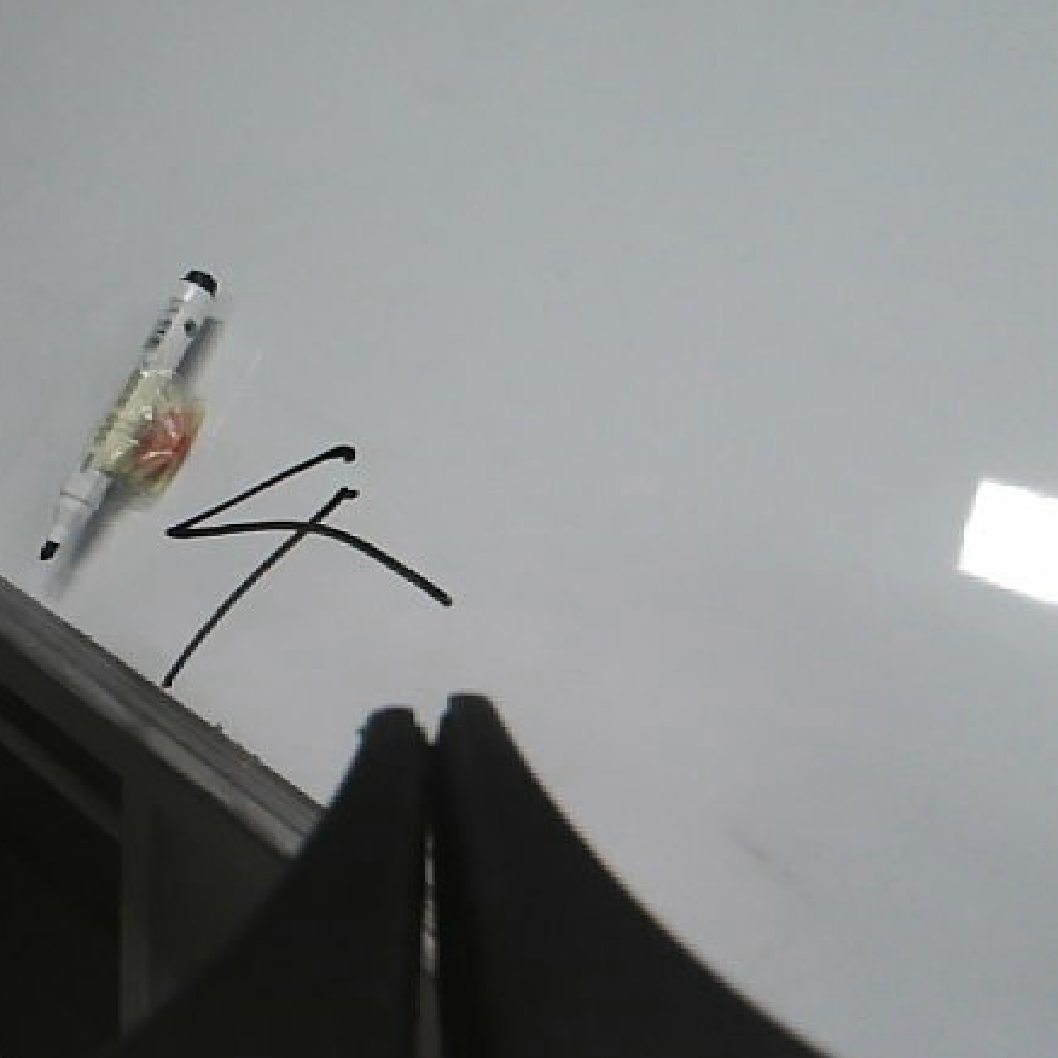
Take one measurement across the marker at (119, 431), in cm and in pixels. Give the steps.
Actual size ~ 12.9 cm
Edges: (47, 559), (208, 275)
Size in the image = sqrt((208 - 47)**2 + (559 - 275)**2) = 326 px
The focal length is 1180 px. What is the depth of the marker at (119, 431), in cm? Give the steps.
Depth = focal length * actual size / size in the image = 1180 * 12.9 / 326 = 46.7 cm
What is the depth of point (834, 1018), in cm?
29.6
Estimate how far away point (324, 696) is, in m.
0.392
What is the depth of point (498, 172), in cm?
47.5
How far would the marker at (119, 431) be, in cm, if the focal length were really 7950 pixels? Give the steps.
Depth = focal length * actual size / size in the image = 7950 * 12.9 / 326 = 314.6 cm
